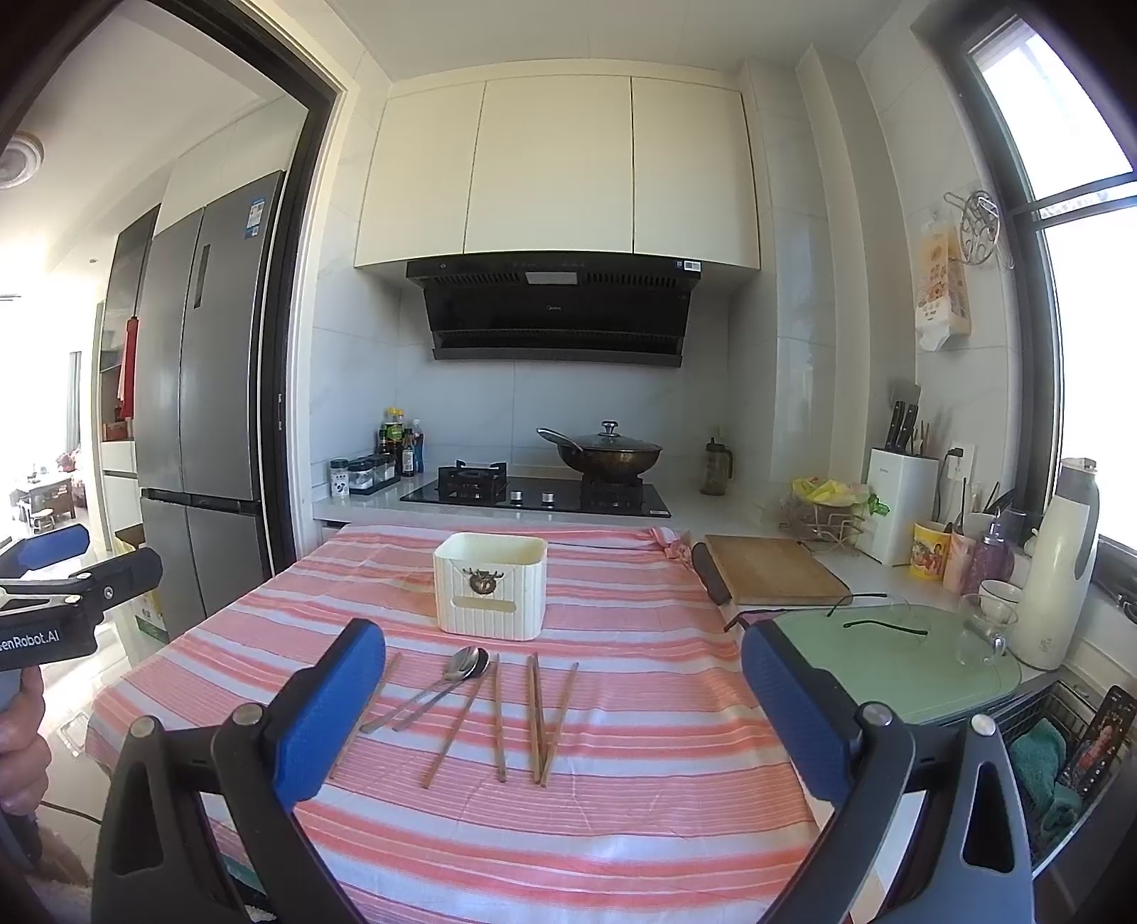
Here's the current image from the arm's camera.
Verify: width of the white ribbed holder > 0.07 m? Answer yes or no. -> yes
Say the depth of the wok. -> 1.203 m
